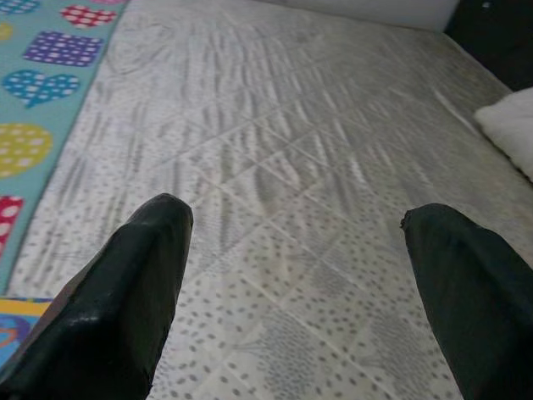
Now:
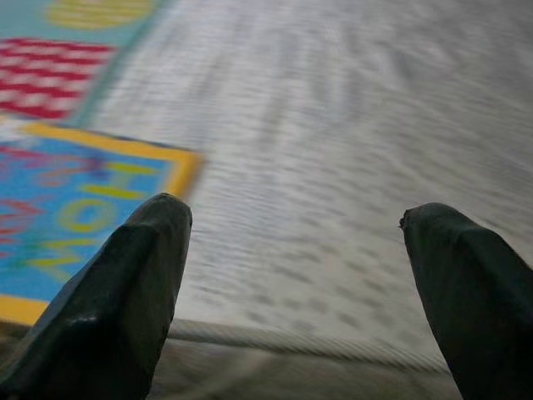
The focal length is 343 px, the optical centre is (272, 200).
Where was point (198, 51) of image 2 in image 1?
[98, 191]
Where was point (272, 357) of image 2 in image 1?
out of view
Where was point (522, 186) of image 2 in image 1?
[336, 289]
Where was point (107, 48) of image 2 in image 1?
[13, 199]
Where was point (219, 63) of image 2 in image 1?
[117, 202]
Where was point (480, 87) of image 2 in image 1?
[318, 201]
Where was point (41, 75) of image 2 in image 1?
out of view
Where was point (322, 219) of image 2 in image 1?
[201, 345]
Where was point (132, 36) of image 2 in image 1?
[36, 180]
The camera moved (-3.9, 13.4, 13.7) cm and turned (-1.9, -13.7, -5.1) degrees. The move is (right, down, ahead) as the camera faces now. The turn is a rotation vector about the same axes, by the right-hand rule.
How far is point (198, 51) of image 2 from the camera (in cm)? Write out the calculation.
Same point in image 1: (98, 191)
Lens distortion: small
Without the rotation = (98, 191) rotated by (1.9, 13.7, 5.1) degrees = (193, 170)
Shift in y = 170 - 51 = 119 px
Pixels from centre = 170 - 200 = -30 px
Depth = (focal length × move down - pixels from centre × move ahead) / shift = (343 × 13.4 - (-30) × 13.7) / 119 = (4596.2 - (-411)) / 119 = 5007.2 / 119 = 42.1 cm
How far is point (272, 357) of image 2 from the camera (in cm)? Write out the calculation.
Same point in image 1: out of view, so can't triangulate
Estimated depth ≈ 20.5 cm
